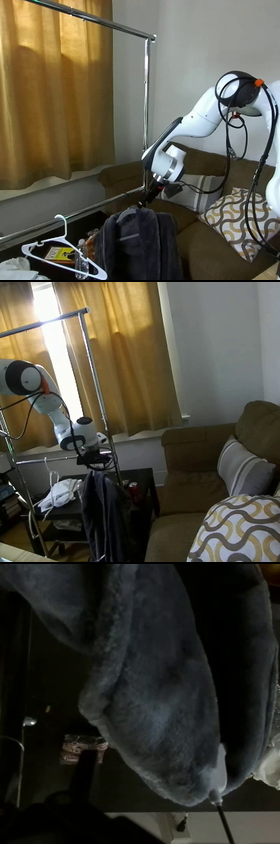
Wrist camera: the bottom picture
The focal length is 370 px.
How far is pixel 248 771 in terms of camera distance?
1.040ft

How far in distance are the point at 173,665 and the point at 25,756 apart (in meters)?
0.548

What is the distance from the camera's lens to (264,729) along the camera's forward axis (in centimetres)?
35.8

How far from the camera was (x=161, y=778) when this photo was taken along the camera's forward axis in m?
0.189

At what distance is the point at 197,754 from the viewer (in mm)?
184

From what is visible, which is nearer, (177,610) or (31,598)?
(31,598)

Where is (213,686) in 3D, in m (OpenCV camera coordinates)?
(0.041, -0.010, 0.206)

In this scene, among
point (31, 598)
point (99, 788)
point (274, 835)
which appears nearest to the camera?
point (31, 598)

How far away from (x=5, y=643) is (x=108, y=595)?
19.0cm

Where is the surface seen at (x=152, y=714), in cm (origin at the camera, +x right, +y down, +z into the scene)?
(0.6, 0.5, 16.7)

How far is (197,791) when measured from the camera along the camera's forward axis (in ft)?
0.636

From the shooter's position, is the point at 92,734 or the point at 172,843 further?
the point at 172,843

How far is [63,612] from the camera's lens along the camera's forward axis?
0.507 ft

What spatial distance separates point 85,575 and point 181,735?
0.085 m

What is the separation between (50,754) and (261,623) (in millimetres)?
436

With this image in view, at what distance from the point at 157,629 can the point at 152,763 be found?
0.214ft

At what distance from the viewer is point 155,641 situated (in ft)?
0.551

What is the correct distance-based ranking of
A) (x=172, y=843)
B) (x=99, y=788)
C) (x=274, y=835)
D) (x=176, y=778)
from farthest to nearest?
(x=274, y=835) → (x=172, y=843) → (x=99, y=788) → (x=176, y=778)

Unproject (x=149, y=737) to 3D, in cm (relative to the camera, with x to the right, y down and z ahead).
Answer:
(0.4, 1.6, 17.2)

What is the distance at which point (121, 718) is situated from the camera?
6.43 inches

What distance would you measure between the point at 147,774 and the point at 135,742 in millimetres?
27

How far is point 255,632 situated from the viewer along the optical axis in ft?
1.300

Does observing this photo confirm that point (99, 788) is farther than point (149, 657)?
Yes
